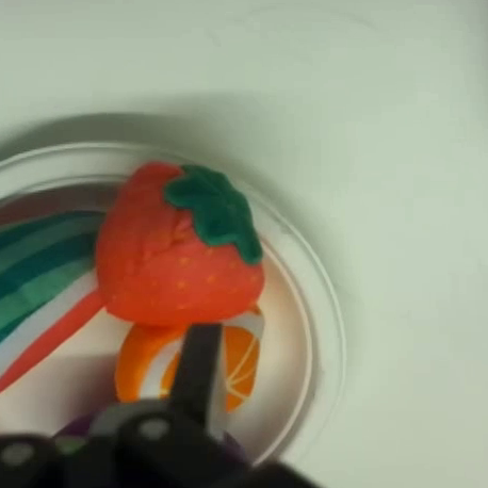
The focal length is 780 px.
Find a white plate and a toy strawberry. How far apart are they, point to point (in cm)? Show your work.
White plate: pixel (76, 173), depth ≈ 28.1 cm
Toy strawberry: pixel (179, 250), depth ≈ 24.0 cm
Difference across the image ≈ 5.1 cm
Depth difference = 28.1 - 24.0 = 4.1 cm
Total distance = √(difference across the image² + depth difference²) = √(5.1² + 4.1²) = 6.5 cm
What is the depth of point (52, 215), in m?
0.28
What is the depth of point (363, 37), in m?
0.28
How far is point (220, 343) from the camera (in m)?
0.15
